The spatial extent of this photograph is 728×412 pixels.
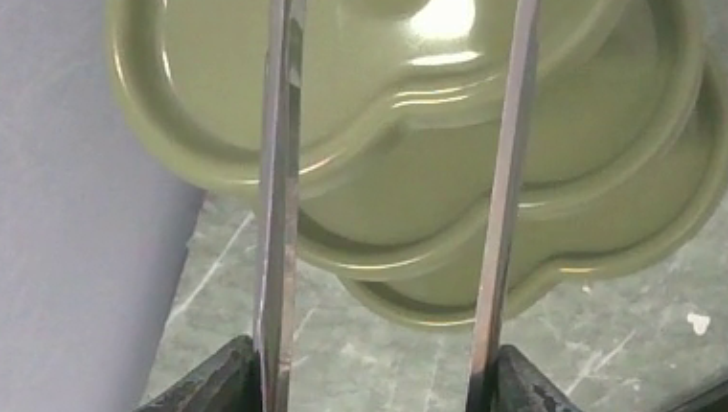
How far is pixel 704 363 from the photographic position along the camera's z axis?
16.96 inches

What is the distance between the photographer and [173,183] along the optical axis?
0.574 m

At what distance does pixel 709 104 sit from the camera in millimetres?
443

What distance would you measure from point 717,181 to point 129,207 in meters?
0.356

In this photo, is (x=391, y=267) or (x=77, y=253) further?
(x=77, y=253)

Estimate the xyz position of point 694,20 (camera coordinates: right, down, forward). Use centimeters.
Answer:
(13.3, -7.4, 32.9)

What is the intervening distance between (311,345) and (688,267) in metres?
0.230

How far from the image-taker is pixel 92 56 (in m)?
0.484

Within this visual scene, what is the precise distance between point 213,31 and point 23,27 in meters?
0.201

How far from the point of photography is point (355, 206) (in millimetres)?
377

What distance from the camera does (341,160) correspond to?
254 millimetres

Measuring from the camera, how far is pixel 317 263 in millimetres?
375

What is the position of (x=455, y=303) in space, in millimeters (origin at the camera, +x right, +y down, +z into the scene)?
(53, 57, 478)

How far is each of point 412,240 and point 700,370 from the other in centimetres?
18.9

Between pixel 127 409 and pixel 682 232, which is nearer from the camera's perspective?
pixel 682 232

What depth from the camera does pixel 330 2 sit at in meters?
0.266

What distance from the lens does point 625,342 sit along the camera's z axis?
448mm

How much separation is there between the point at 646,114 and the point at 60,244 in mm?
339

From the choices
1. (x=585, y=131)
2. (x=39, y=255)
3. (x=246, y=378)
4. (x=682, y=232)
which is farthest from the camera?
(x=39, y=255)

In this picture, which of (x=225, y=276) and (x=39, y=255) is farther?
(x=225, y=276)

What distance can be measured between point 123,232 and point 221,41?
0.292 meters

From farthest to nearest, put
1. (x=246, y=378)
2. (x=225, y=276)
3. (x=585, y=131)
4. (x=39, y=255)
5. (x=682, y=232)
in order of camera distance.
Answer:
(x=225, y=276) > (x=39, y=255) > (x=682, y=232) > (x=585, y=131) > (x=246, y=378)

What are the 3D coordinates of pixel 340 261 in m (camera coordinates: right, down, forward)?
(-0.010, 0.025, 0.368)
